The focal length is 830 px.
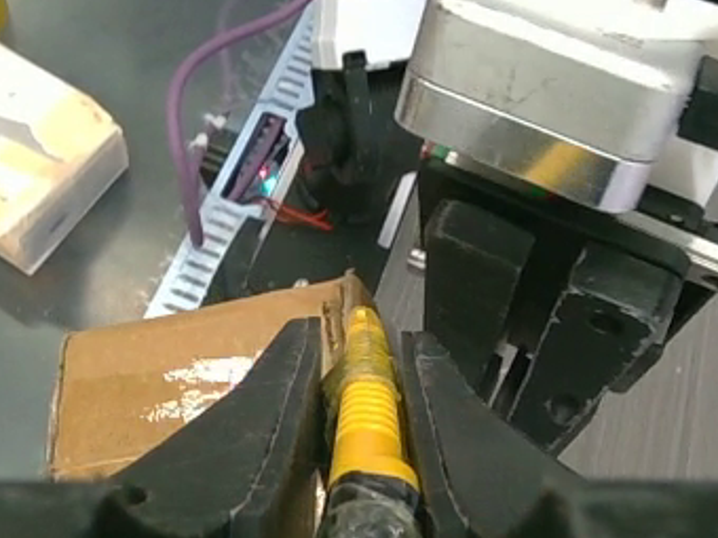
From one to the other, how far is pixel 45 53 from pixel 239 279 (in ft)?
0.721

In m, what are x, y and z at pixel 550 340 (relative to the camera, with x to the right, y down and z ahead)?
(0.043, 0.016, 0.184)

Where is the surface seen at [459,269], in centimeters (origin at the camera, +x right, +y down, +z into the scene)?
(2.2, 0.0, 18.1)

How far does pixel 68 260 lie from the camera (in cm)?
52.2

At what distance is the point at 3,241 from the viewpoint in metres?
0.464

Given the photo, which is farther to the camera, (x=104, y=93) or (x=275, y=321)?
(x=104, y=93)

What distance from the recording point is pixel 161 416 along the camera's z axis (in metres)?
0.194

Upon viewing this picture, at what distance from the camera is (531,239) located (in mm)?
175

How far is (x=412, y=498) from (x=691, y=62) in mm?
78

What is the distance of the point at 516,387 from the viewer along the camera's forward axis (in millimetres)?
202

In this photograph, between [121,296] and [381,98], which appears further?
[121,296]

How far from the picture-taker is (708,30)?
12.4 centimetres

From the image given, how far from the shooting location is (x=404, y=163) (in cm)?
47.2

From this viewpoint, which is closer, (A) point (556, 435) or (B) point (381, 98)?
(A) point (556, 435)

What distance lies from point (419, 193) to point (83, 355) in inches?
3.77

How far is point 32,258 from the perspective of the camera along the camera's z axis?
1.632ft

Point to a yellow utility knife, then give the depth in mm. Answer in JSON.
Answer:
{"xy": [368, 418], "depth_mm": 101}

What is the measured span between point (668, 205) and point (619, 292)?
2.1cm
